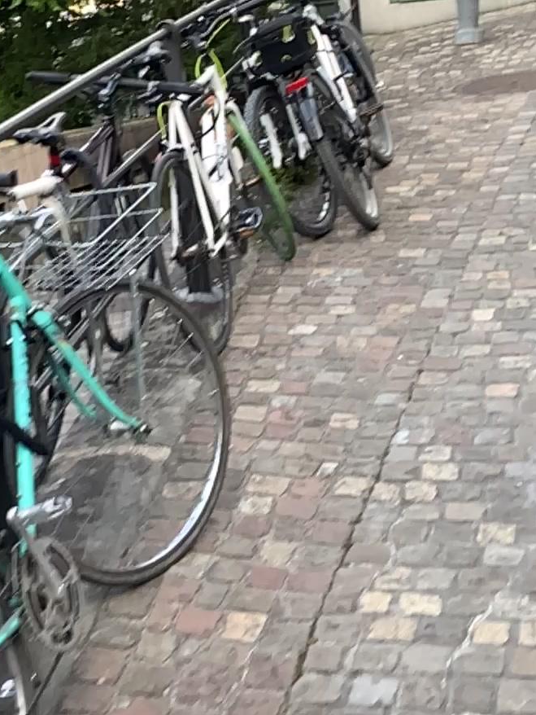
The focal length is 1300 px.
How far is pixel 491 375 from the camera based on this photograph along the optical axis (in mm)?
3868

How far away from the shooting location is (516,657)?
255 centimetres

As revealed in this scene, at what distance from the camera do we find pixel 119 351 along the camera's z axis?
10.2 feet

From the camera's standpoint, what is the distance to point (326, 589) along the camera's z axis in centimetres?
285

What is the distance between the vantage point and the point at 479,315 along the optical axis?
4.34 metres

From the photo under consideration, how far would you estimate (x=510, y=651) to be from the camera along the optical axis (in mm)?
2574

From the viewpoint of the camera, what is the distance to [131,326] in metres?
3.02

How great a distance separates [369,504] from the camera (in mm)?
3201

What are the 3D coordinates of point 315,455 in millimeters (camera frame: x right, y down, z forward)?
(121, 257, 3483)

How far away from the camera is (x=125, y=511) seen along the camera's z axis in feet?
10.5
